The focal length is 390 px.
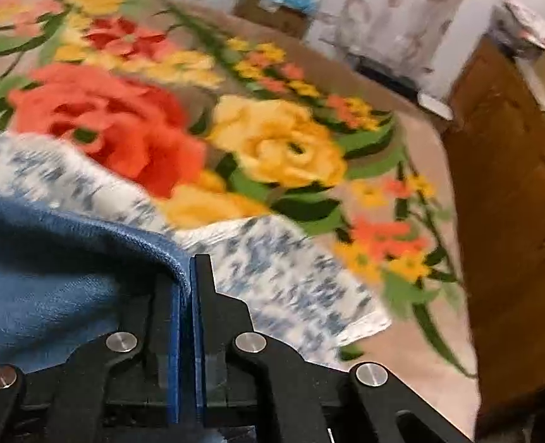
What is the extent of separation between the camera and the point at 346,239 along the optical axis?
27.81 inches

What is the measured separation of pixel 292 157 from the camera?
78.5 cm

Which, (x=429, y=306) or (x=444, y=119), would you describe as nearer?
(x=429, y=306)

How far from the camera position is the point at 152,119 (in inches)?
27.41

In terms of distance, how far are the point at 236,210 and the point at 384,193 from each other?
0.361m

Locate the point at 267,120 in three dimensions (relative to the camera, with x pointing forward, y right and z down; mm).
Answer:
(828, -7, -213)

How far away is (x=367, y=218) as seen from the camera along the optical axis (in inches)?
30.05

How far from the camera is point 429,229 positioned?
2.732 ft

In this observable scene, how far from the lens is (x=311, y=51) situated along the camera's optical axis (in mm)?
1147

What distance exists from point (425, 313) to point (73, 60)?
85.4cm

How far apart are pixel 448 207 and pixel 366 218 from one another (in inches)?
12.08

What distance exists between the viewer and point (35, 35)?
0.692 m

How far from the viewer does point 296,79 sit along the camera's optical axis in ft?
3.252

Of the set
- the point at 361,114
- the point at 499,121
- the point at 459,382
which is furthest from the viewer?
the point at 499,121

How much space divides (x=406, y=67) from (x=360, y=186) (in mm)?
1242

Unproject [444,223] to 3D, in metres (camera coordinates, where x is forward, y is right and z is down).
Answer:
(0.872, 0.406, 0.015)

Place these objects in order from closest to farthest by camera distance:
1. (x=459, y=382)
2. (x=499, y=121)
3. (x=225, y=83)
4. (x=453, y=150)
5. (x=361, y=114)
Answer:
(x=459, y=382)
(x=225, y=83)
(x=361, y=114)
(x=499, y=121)
(x=453, y=150)

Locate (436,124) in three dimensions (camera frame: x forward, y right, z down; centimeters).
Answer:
(178.3, 81.8, -43.3)

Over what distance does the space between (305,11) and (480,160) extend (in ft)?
3.149

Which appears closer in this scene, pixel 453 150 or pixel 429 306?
pixel 429 306

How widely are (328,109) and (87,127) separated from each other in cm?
58.7

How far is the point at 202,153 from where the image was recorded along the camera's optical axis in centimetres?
69.0

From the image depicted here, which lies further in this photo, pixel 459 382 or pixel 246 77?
pixel 246 77
